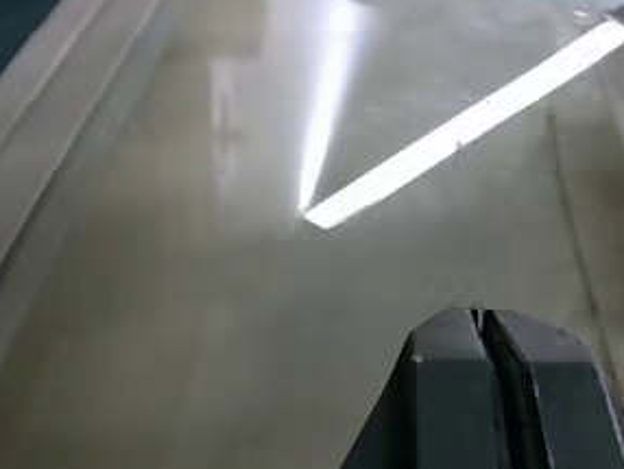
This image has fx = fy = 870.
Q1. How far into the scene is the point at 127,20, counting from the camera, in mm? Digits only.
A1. 239

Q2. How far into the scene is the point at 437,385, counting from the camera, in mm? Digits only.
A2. 71

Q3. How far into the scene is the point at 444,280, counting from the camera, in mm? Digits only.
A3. 173

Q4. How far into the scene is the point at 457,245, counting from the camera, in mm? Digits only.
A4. 181

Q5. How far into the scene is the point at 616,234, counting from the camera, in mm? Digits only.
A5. 177

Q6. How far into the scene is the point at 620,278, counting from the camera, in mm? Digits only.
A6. 167

